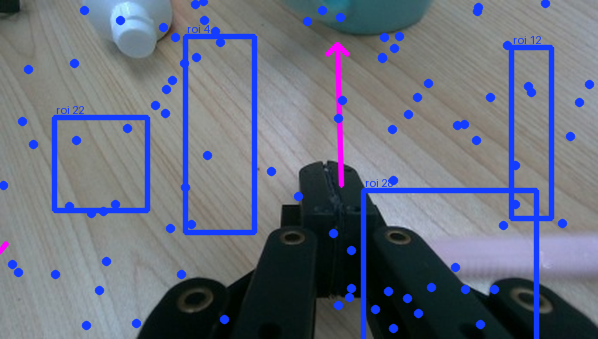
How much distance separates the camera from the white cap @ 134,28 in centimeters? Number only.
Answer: 12.9
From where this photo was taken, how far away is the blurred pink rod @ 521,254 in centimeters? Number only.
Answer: 9.7
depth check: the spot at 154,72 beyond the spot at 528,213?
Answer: yes
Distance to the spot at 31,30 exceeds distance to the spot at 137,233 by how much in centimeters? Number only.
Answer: 6.0
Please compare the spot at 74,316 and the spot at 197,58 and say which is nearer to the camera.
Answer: spot at 74,316
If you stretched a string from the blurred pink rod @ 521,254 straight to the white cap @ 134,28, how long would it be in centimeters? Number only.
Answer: 16.7
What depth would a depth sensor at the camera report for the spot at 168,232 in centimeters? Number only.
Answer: 11.8
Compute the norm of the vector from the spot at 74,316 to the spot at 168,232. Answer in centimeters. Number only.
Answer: 4.3
